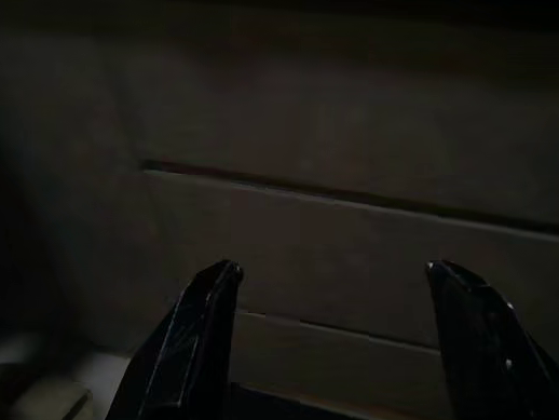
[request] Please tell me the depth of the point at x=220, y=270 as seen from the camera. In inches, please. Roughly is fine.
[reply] Approx. 4 inches
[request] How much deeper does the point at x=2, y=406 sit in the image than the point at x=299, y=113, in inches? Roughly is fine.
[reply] Approx. 16 inches
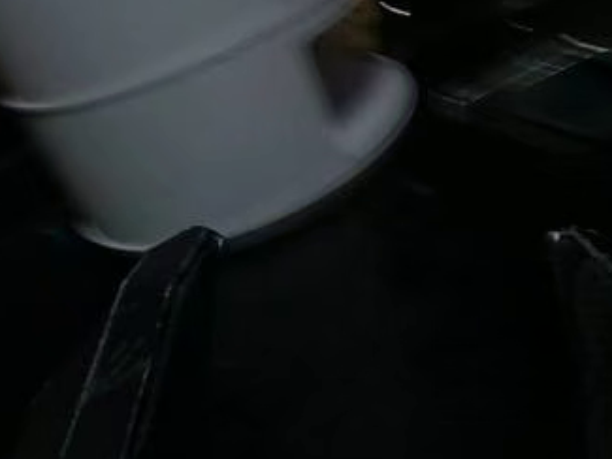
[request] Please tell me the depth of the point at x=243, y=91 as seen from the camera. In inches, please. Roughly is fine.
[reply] Approx. 16 inches
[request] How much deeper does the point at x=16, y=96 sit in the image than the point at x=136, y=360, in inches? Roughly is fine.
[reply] Approx. 14 inches
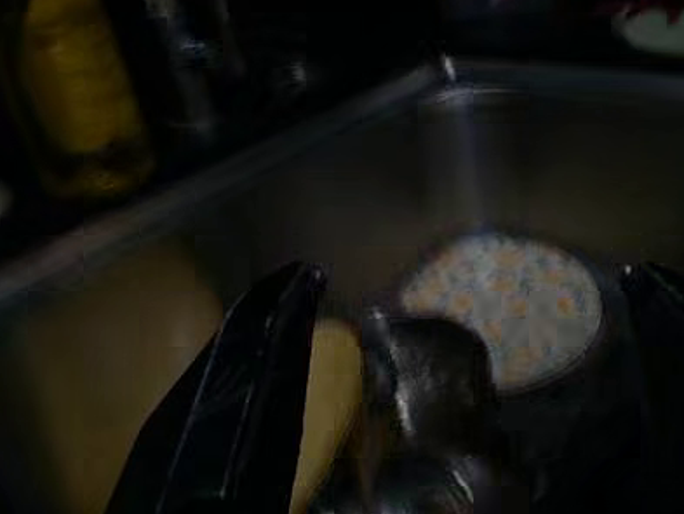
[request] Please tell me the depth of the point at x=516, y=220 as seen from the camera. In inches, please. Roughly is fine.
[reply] Approx. 28 inches
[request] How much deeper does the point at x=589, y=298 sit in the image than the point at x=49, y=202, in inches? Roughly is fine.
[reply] Approx. 4 inches
